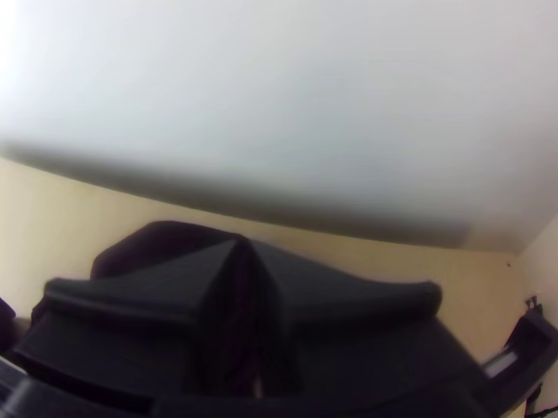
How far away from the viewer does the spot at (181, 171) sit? About 16.2 inches from the camera.
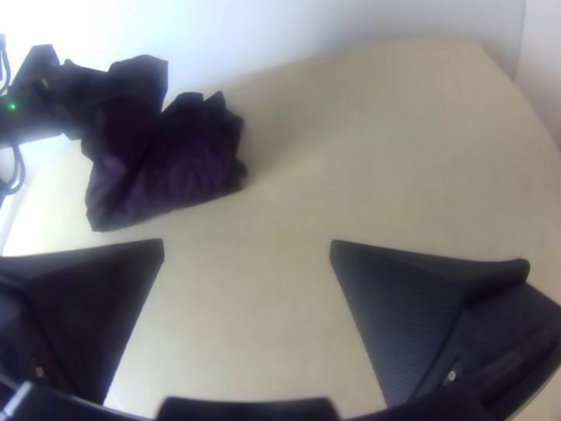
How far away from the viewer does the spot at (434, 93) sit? About 11.1 inches from the camera.
